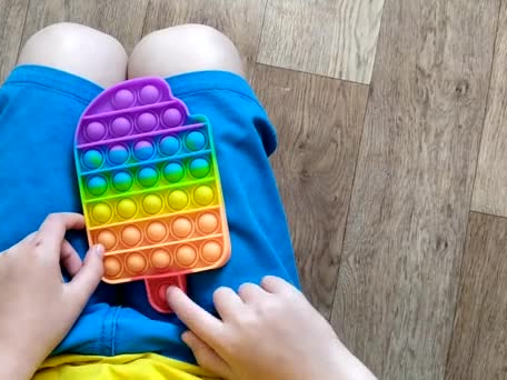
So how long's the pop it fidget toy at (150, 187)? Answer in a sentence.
I make the pop it fidget toy at (150, 187) about 185 mm.
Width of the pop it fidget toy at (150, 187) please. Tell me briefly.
109 mm or so.
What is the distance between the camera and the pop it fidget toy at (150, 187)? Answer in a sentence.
I'd estimate 851 mm.
